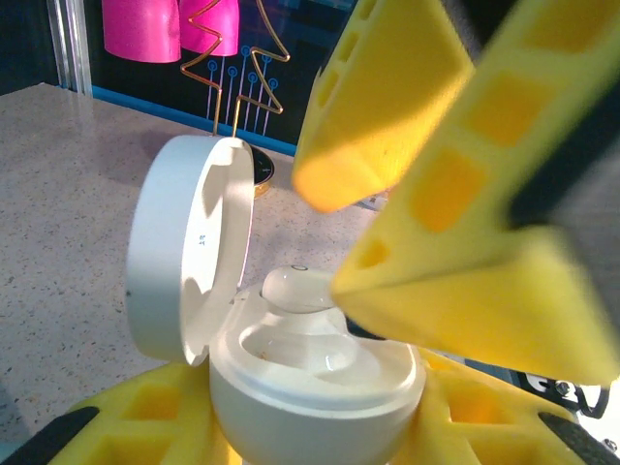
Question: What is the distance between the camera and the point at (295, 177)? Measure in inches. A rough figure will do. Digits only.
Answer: 4

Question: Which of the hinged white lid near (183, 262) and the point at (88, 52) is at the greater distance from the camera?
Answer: point at (88, 52)

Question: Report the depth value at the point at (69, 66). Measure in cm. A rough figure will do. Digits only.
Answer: 66

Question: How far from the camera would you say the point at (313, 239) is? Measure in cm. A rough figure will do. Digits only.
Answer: 47

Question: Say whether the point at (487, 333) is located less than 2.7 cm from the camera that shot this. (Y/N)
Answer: N

